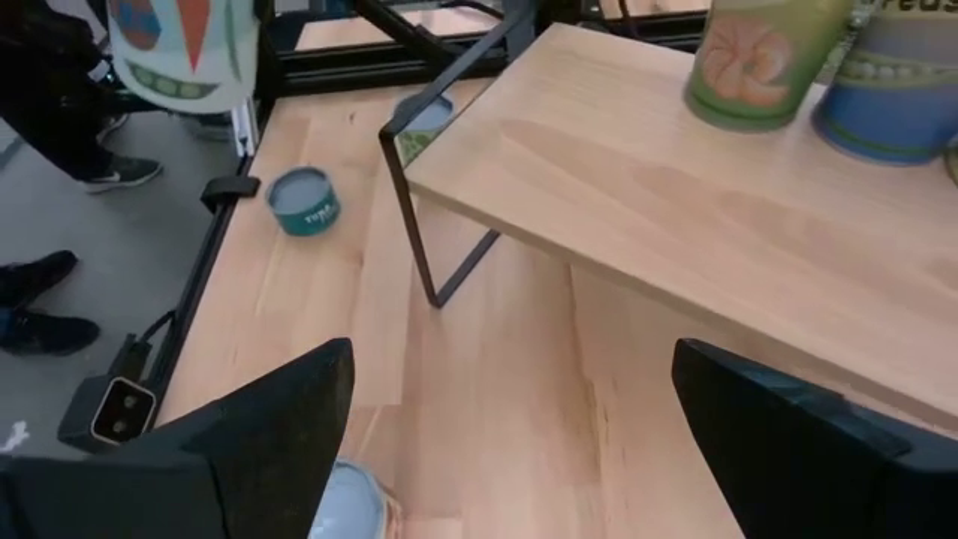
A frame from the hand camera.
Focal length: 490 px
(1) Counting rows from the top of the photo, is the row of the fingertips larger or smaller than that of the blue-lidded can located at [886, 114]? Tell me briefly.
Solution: The row number is larger for the fingertips.
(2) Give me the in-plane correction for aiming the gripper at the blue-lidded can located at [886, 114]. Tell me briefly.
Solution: Shift it 7.7 in to the right and 1.8 in up.
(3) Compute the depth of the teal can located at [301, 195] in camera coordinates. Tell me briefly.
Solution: About 18.1 in.
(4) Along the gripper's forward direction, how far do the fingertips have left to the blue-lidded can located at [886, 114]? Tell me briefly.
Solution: 6.2 in forward.
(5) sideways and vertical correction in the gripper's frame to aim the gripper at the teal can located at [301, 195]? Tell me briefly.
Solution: It's 7.0 in to the left and 1.5 in down.
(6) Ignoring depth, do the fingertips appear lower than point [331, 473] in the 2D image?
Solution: No.
